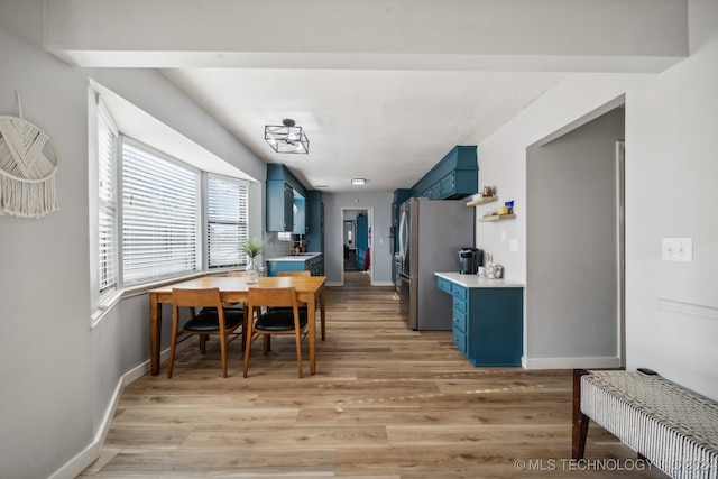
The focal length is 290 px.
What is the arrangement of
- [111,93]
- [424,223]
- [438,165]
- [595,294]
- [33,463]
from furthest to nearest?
1. [438,165]
2. [424,223]
3. [595,294]
4. [111,93]
5. [33,463]

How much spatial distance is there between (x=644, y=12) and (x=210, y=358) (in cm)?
413

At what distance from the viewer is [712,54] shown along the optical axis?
134 centimetres

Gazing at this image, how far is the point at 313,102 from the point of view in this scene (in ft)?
8.71

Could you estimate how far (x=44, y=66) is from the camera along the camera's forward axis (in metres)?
1.40

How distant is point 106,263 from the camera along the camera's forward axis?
93.0 inches

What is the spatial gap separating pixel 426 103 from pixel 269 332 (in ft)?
8.34

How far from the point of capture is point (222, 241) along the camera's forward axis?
4.20 m

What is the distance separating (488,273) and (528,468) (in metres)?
1.99

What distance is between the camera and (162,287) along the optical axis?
2898mm

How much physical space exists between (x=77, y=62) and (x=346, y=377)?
9.04 feet

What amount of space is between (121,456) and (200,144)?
2.50 m

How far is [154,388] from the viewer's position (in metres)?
2.39

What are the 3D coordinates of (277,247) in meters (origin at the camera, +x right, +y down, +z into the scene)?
(-1.57, 0.15, 5.56)

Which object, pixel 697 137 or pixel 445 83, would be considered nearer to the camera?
pixel 697 137

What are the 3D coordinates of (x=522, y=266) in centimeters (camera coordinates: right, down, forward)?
(159, 26, 280)

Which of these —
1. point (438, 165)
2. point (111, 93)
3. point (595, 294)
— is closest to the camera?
point (111, 93)

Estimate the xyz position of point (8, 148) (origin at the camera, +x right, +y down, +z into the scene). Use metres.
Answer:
(-1.53, -0.40, 1.26)

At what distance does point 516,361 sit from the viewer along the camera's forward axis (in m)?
2.82

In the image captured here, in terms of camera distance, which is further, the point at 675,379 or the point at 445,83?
the point at 445,83

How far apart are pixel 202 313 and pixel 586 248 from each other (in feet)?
12.5

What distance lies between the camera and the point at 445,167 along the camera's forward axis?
4.32 m

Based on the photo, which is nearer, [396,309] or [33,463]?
[33,463]
